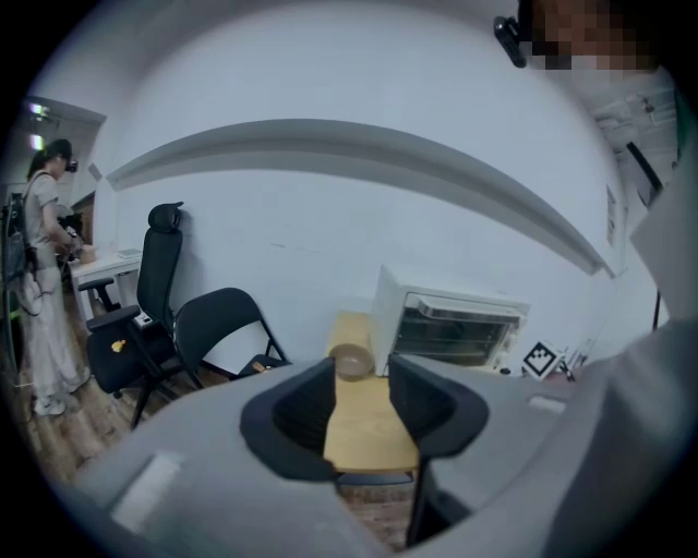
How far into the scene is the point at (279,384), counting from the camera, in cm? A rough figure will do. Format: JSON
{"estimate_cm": 7}
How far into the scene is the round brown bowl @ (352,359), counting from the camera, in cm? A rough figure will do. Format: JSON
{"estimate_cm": 50}
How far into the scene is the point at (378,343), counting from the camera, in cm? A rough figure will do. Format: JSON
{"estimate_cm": 46}
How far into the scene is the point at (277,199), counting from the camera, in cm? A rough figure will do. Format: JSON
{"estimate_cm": 69}
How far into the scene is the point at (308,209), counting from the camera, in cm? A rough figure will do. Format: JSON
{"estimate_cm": 70}
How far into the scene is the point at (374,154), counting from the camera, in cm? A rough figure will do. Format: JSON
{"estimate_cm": 65}
